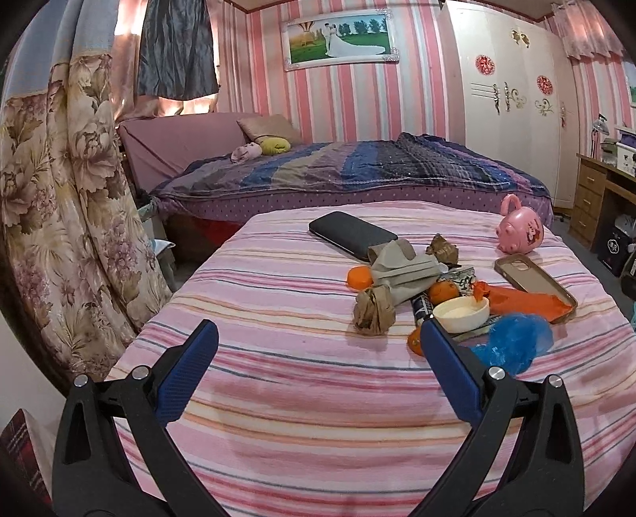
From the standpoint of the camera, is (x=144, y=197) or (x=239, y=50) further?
(x=239, y=50)

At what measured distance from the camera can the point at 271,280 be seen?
0.336m

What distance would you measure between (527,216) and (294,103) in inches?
114.85

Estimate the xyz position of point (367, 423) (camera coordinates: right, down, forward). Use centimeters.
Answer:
(3.7, 12.6, 15.4)

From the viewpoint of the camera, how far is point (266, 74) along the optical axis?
7.769 ft

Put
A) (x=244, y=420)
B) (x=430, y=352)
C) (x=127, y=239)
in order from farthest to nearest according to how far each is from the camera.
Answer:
1. (x=127, y=239)
2. (x=244, y=420)
3. (x=430, y=352)

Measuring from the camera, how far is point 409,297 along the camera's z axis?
264 mm

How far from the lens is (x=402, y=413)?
157mm

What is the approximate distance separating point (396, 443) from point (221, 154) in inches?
87.76

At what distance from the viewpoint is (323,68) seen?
7.269 feet

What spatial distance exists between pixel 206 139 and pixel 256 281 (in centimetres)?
193.1

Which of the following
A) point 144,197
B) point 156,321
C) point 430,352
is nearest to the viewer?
point 430,352

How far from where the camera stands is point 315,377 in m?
0.199

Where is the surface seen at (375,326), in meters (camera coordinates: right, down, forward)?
(0.055, 0.065, 0.227)

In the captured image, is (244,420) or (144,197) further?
(144,197)

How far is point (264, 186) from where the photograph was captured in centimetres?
102.0

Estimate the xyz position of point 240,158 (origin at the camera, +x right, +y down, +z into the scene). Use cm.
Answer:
(-56.2, -72.5, 162.4)

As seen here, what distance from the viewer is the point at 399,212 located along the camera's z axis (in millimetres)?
466

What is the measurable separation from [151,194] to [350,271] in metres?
1.394

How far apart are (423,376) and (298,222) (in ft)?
1.232

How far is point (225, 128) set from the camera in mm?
1976

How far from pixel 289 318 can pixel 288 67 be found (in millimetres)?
3093

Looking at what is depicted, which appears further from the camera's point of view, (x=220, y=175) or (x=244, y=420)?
(x=220, y=175)
